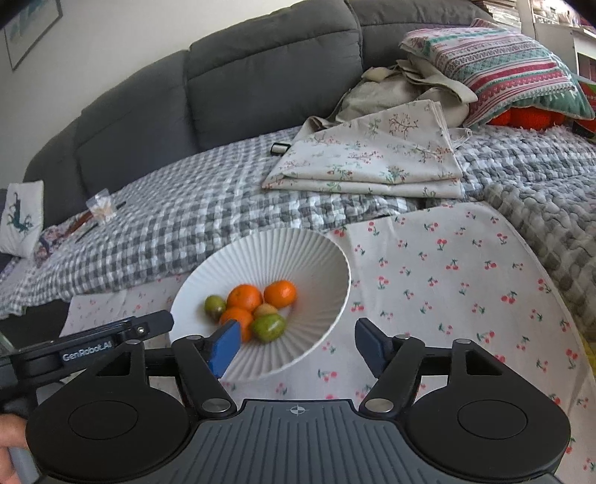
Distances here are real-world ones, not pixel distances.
distance from the spot at pixel (x=423, y=237) to the spot at pixel (x=472, y=236) is roughly 63 mm
As for the spot at pixel (x=172, y=190) and the spot at pixel (x=472, y=236), the farther away is the spot at pixel (x=172, y=190).
Of the spot at pixel (x=461, y=56) and the spot at pixel (x=174, y=174), the one nearer the lens is the spot at pixel (x=461, y=56).
Of the spot at pixel (x=423, y=237) and the spot at pixel (x=207, y=101), the shallower in depth is the spot at pixel (x=423, y=237).
The vector from the spot at pixel (x=207, y=101) to the spot at pixel (x=174, y=174) has a length of 276 mm.
The spot at pixel (x=488, y=294) lies at roughly 227 mm from the camera.
